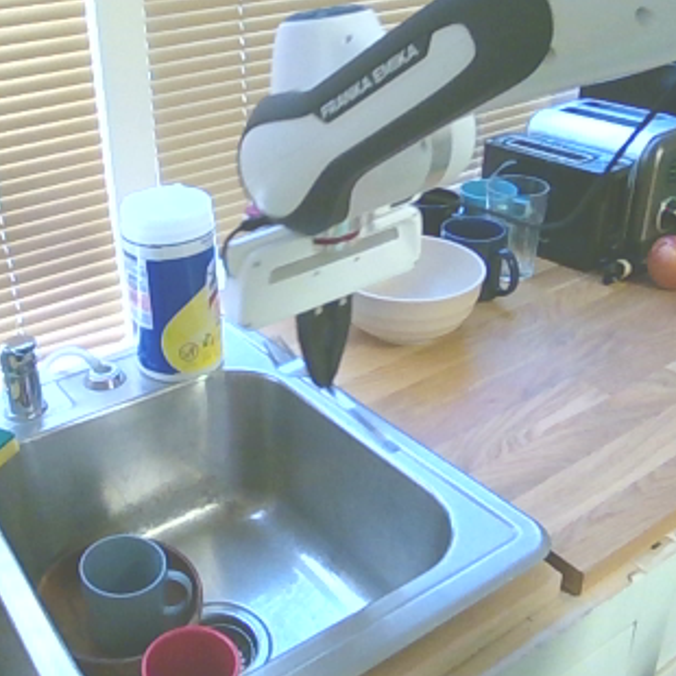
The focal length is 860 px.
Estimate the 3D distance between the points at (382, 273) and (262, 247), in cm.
14.4
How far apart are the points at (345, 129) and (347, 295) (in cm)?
28.6
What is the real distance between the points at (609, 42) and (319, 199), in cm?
19.9
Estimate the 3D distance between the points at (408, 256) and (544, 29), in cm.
39.0
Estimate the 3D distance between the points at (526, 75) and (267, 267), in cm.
31.5
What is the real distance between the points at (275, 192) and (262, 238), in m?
0.14
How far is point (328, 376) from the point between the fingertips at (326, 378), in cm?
1.6
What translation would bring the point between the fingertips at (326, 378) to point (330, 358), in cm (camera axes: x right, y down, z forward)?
0.1, -2.2, -2.2
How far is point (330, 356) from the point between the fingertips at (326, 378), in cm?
3.3
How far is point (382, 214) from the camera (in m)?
0.75
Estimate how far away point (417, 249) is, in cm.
80.7
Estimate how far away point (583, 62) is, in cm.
44.7
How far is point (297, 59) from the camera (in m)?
0.67
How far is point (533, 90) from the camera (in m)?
0.47
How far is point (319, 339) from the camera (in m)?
0.80
